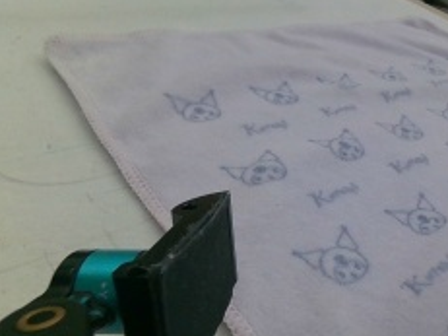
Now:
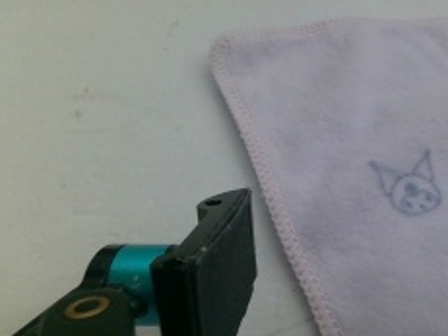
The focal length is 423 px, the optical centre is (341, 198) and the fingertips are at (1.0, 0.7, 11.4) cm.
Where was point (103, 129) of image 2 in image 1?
out of view
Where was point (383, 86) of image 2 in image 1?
[187, 65]
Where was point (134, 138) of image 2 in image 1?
out of view
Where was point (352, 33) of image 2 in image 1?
[161, 38]
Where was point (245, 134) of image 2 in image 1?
[75, 92]
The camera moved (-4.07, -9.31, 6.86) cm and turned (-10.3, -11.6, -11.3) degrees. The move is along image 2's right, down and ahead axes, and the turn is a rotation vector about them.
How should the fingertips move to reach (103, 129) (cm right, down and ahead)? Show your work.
Match in image 1: out of view, so can't triangulate
Estimated depth: about 14.1 cm
Right of the camera = (x - centre x) * depth / focal length = (103 - 341) * 14.1 / 423 = -7.9 cm
Down from the camera = (y - centre y) * depth / focal length = (129 - 198) * 14.1 / 423 = -2.3 cm
From the fingertips = (right, down, depth) - fingertips = (-7.9, -2.3, 14.1) - (1.0, 0.7, 11.4) = (-8.9, -3.0, 2.7) cm
Between the fingers? no
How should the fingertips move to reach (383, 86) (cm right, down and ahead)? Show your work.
Match in image 1: (187, 65)
Lens distortion: small
Corrected for the turn = (187, 65) rotated by (10.3, 11.6, 11.3) degrees = (307, -37)
Disparity in y = -37 - 86 = -123 px
Pixels from centre = -37 - 198 = -235 px
Depth = (focal length * move down - pixels from centre * move ahead) / disparity = (423 * (-9.31) - (-235) * 6.86) / (-123) = (-3938.13 - (-1612.1)) / (-123) = -2326.03 / (-123) = 18.9 cm
Right of the camera = (x - centre x) * depth / focal length = (383 - 341) * 18.9 / 423 = 1.9 cm
Down from the camera = (y - centre y) * depth / focal length = (86 - 198) * 18.9 / 423 = -5.0 cm
From the fingertips = (right, down, depth) - fingertips = (1.9, -5.0, 18.9) - (1.0, 0.7, 11.4) = (0.9, -5.7, 7.5) cm
Between the fingers? no
